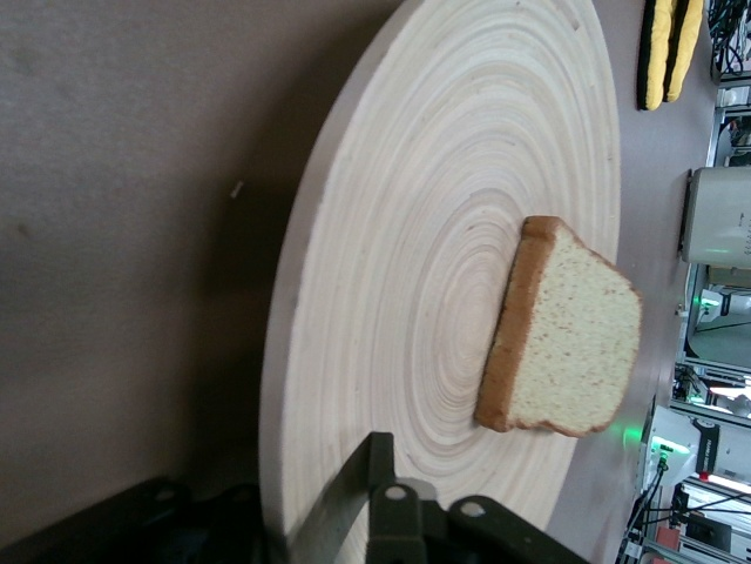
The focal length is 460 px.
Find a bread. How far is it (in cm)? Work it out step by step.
Location: (565, 349)
Edge pixels: (543, 427), (590, 251)
Apparent span = sqrt((590 - 543)^2 + (427 - 251)^2) = 182 px
Actual span ≈ 10.4 cm
Depth = focal length * actual span / apparent span = 460 * 10.4 / 182 = 26.3 cm
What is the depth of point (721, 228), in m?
1.11
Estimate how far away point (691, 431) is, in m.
1.13
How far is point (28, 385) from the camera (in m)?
0.09
